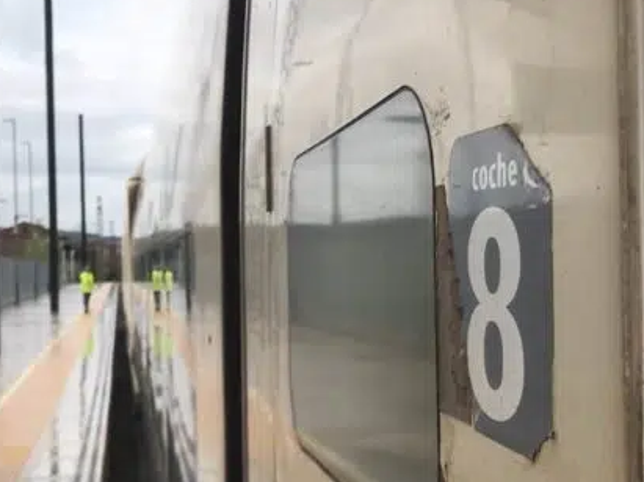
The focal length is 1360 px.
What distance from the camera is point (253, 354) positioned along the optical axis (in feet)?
10.7

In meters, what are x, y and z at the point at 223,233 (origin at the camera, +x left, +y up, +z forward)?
(0.28, 0.02, 3.80)

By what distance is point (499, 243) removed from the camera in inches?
51.5

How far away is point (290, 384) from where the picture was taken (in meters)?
2.62

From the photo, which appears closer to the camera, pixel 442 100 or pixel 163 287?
pixel 442 100

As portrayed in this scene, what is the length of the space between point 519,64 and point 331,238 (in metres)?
0.99

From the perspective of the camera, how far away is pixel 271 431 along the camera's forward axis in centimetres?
288

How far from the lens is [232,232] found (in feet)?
12.4

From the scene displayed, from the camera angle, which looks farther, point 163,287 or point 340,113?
point 163,287

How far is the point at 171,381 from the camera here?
23.9ft

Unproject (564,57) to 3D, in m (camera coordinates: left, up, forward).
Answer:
(-0.20, 0.15, 1.14)

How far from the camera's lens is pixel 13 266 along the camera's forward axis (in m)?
47.9

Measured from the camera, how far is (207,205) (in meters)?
4.38

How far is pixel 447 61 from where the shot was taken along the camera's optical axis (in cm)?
150

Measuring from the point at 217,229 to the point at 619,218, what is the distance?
2951 millimetres

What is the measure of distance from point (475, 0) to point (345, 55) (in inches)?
27.3

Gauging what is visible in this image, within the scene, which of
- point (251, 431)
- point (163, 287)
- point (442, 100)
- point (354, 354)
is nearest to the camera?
point (442, 100)

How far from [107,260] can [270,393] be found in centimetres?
7649

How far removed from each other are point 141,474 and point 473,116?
12.4 m

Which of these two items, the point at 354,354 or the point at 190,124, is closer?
the point at 354,354

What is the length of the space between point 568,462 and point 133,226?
598 inches

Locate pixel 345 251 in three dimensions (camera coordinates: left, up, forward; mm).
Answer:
(-36, -16, 2085)

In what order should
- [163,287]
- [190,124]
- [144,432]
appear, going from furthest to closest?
1. [144,432]
2. [163,287]
3. [190,124]
